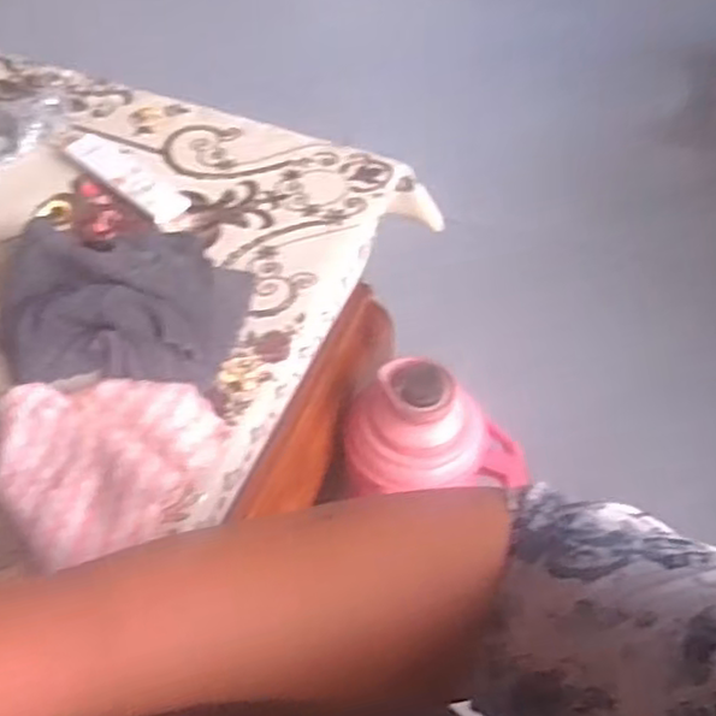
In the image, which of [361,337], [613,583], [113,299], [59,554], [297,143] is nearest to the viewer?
[613,583]

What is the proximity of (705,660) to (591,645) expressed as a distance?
0.156ft

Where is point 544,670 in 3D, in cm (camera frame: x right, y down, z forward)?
(6.9, 11.7, 29.1)

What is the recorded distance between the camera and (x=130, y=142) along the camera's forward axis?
2.519 feet

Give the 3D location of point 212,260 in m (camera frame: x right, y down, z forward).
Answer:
(-0.125, -0.084, 0.672)

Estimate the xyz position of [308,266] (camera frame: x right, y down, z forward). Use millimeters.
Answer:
(-42, -78, 669)

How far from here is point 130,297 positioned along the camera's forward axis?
59.4cm

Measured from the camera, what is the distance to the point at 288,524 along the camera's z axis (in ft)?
1.112

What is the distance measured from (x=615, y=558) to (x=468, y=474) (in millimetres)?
504

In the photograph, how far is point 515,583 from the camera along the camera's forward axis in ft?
1.096

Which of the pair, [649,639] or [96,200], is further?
[96,200]

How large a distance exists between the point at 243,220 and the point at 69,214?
0.522 ft

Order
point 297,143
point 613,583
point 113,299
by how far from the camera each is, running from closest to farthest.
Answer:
point 613,583 < point 113,299 < point 297,143

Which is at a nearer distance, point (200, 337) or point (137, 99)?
point (200, 337)

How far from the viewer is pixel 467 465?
80.9cm

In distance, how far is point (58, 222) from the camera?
69.9cm

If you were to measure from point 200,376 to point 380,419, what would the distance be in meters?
0.249

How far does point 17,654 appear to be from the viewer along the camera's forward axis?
0.261m

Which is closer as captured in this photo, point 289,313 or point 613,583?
point 613,583

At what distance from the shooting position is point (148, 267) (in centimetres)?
61.2

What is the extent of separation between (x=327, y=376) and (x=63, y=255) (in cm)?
31.1

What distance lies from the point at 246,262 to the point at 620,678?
0.494m

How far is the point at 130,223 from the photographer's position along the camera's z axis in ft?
2.284
